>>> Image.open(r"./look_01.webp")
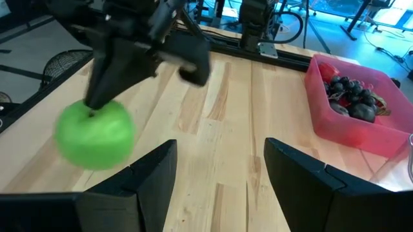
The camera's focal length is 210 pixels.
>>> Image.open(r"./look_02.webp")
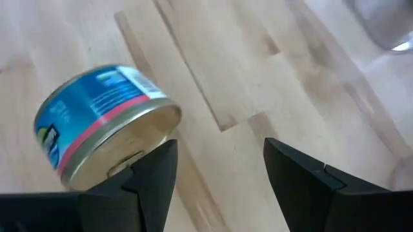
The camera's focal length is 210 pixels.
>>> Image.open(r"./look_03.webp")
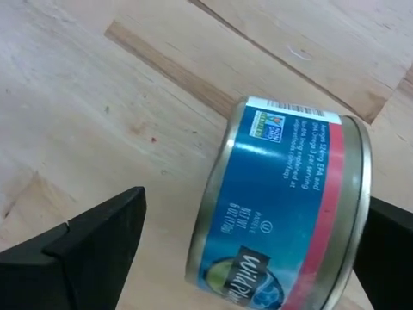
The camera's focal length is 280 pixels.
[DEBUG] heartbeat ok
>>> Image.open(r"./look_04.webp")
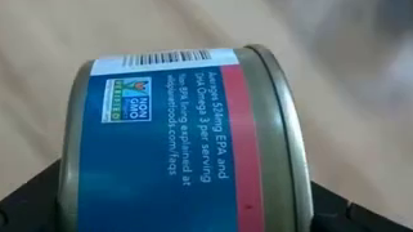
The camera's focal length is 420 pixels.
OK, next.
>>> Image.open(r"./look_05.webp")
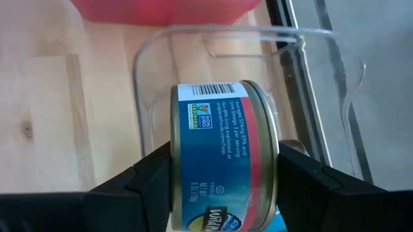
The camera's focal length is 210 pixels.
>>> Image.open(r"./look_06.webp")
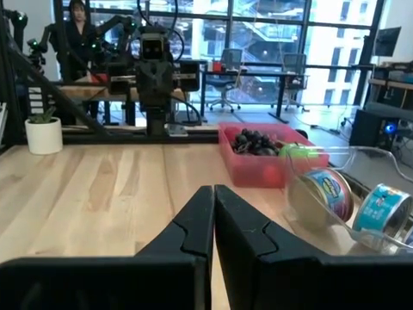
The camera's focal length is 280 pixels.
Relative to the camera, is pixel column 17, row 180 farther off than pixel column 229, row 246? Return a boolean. True
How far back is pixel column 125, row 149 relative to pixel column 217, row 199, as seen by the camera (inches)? Pixel column 125, row 149 sits 24.2 inches further back.
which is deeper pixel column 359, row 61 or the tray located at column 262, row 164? Pixel column 359, row 61 is the more distant one.
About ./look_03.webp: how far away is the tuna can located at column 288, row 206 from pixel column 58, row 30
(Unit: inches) Somewhere around 6.5 inches.
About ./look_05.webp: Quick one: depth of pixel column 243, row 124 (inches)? Close to 3.4 inches.
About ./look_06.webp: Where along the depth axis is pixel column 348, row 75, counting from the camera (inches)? I'd estimate 191.3 inches.
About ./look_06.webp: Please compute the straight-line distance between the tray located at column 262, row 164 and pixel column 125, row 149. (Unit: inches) Around 14.3 inches, point to point.
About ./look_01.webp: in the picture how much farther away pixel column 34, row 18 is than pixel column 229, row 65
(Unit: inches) 75.5 inches.
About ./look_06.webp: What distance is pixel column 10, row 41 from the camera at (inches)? About 24.4 inches.
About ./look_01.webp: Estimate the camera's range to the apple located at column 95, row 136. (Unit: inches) The depth is 8.0 inches.
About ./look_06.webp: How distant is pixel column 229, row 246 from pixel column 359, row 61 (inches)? approx 217.3 inches
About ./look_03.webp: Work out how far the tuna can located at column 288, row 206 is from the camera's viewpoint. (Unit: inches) Around 3.1 inches.
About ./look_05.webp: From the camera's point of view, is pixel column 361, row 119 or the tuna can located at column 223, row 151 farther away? Pixel column 361, row 119, by depth.
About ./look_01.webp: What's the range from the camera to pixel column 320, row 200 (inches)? About 2.5 inches from the camera.
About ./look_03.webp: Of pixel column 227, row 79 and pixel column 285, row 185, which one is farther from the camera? Farther: pixel column 227, row 79
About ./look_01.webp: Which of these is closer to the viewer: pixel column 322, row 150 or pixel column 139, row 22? Pixel column 139, row 22 is in front.
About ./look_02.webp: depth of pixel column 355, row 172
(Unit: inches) It's 7.1 inches away.
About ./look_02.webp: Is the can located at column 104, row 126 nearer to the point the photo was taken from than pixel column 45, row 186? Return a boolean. True
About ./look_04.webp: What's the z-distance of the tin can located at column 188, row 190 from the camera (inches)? Maybe 2.9 inches.
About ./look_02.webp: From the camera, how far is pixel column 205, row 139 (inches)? Roughly 7.3 inches from the viewpoint.
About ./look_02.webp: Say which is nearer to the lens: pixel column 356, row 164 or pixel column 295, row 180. Pixel column 295, row 180, it seems.
